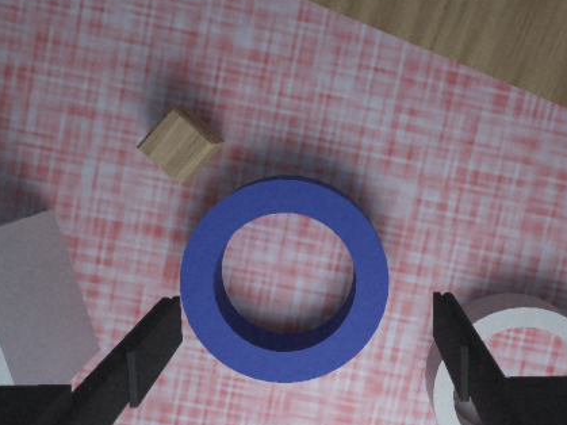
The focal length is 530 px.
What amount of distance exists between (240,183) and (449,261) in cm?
12.9

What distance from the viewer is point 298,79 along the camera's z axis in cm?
29.0

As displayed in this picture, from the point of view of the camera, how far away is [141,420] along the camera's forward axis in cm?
33.1

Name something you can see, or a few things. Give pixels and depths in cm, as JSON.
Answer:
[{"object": "block", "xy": [180, 144], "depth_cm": 27.2}]

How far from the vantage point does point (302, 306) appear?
0.312m

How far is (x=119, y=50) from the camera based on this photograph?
0.967 feet

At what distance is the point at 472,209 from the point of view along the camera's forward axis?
0.295 m

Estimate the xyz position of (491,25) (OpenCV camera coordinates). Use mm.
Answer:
(115, -104, 276)

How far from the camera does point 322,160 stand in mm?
297

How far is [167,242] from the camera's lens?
31.2cm

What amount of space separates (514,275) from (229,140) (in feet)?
0.600

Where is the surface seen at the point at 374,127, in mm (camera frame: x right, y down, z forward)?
(51, -48, 291)

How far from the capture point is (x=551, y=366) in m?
0.308
